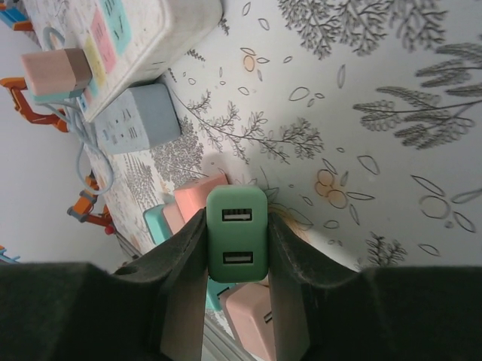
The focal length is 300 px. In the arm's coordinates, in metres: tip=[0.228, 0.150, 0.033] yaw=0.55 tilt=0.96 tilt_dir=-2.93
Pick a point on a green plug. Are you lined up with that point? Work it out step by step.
Green plug: pixel (237, 256)
Spot straight below the gripper: (271, 201)
Offset right in the image ≈ 0.022 m, ignoring height (the point only appears left of the landing spot because of the viewpoint)
Offset up in the image ≈ 0.003 m
Image right, in the arm's axes = (cos(yaw), sin(yaw)) = (cos(0.55), sin(0.55)) = (0.853, 0.523)
Image up, in the arm's axes = (-sin(yaw), cos(yaw)) = (-0.523, 0.853)
Move = offset right × image right + offset up × image up = 0.022 × (0.853, 0.523) + 0.003 × (-0.523, 0.853) = (0.017, 0.014) m
New position = tip + move = (0.228, 0.150) + (0.017, 0.014) = (0.245, 0.164) m
Distance to move = √(0.017² + 0.014²) = 0.022 m
Lined up (within 0.02 m)? 0.022 ≥ 0.02, so no
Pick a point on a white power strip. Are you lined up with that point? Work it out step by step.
White power strip: pixel (177, 22)
Spot straight below the gripper: (271, 201)
Offset right in the image ≈ -0.033 m
Offset up in the image ≈ 0.085 m
Image right, in the arm's axes = (cos(yaw), sin(yaw)) = (cos(0.55), sin(0.55)) = (0.853, 0.523)
Image up, in the arm's axes = (-sin(yaw), cos(yaw)) = (-0.523, 0.853)
Move = offset right × image right + offset up × image up = -0.033 × (0.853, 0.523) + 0.085 × (-0.523, 0.853) = (-0.073, 0.055) m
New position = tip + move = (0.228, 0.150) + (-0.073, 0.055) = (0.155, 0.205) m
Distance to move = √((-0.073)² + 0.055²) = 0.091 m
Lined up (within 0.02 m)? 0.091 ≥ 0.02, so no
